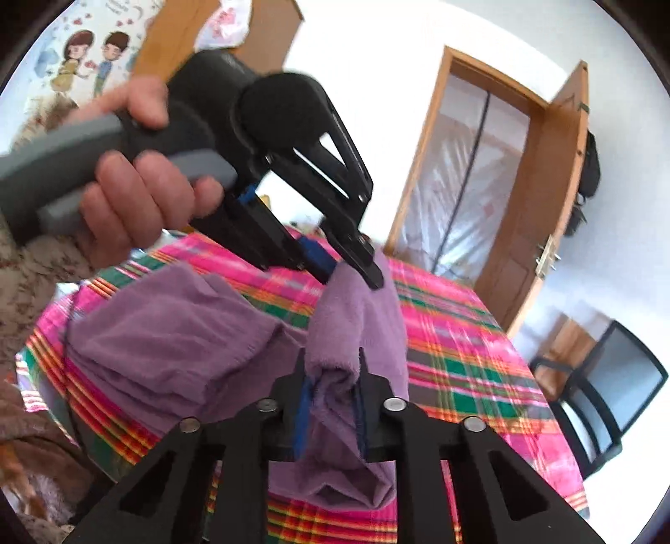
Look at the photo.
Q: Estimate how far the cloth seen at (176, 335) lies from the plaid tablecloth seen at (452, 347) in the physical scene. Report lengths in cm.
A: 40.8 cm.
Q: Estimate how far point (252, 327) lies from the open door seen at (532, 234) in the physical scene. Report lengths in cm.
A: 132.0 cm.
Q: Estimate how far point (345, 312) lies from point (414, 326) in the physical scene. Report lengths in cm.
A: 34.2 cm.
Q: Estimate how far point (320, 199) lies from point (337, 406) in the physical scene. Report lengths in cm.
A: 10.7 cm.
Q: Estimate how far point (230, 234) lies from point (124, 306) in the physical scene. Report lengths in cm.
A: 20.3 cm.
